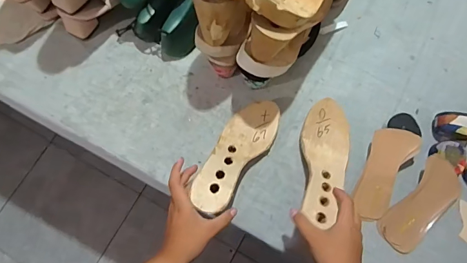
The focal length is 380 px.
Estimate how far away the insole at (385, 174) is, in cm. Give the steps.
Opposite edges: (401, 129), (368, 220)
True size: about 16.5 cm
Size in the image = sqrt((401 - 368)^2 + (220 - 129)^2) = 97 px
Depth = focal length * true size / size in the image = 380 * 16.5 / 97 = 64.6 cm
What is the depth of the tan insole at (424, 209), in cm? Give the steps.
Opposite edges: (452, 165), (390, 245)
True size: about 16.7 cm
Size in the image = sqrt((452 - 390)^2 + (245 - 165)^2) = 101 px
Depth = focal length * true size / size in the image = 380 * 16.7 / 101 = 62.8 cm
